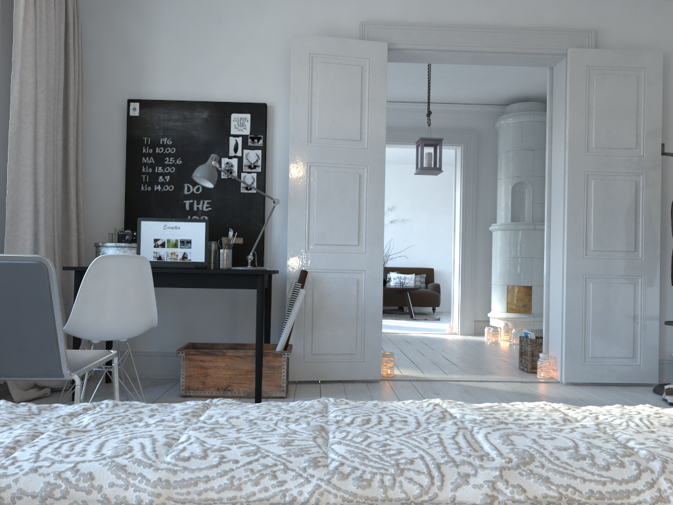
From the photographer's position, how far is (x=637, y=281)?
160 inches

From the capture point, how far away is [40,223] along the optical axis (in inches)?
130

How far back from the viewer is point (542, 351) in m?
4.52

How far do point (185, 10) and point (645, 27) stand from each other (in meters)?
3.27

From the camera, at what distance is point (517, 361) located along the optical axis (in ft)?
16.7

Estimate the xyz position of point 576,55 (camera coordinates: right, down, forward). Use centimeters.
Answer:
(167, -145, 406)

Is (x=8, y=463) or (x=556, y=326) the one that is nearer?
(x=8, y=463)

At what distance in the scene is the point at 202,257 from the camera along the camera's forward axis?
366 cm

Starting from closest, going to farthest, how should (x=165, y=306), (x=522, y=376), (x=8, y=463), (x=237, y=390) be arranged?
(x=8, y=463)
(x=237, y=390)
(x=165, y=306)
(x=522, y=376)

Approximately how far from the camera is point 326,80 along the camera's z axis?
3.95 m

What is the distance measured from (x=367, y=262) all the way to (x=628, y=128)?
205 centimetres

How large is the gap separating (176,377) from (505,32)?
3.32m

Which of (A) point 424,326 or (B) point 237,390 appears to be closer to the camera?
(B) point 237,390

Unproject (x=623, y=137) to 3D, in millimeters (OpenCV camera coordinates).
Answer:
(2002, -875, 4067)

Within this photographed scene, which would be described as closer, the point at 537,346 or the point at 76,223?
the point at 76,223

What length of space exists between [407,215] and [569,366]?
7.30 metres

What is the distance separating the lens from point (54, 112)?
139 inches

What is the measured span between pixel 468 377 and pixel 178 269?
2211mm

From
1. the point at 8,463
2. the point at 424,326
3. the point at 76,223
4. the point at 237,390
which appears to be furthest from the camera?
the point at 424,326

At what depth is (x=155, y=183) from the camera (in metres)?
3.98

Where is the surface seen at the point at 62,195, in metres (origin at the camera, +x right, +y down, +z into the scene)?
(-1.75, -0.43, 3.72)

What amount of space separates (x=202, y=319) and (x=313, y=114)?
1603 mm

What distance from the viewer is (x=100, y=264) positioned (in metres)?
2.70
